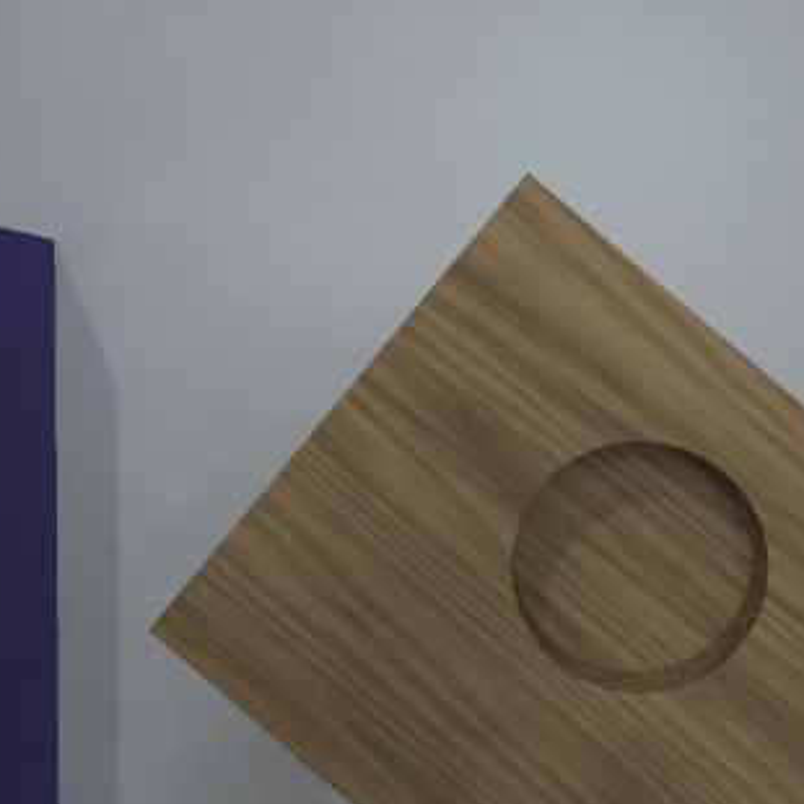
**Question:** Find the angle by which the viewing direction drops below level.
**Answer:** 82°

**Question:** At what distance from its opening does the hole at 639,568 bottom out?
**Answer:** 1 cm

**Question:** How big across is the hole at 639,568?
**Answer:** 4 cm

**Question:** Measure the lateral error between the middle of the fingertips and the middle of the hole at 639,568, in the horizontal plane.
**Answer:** 3 cm

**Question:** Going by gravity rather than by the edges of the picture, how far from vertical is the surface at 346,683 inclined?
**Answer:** 90°

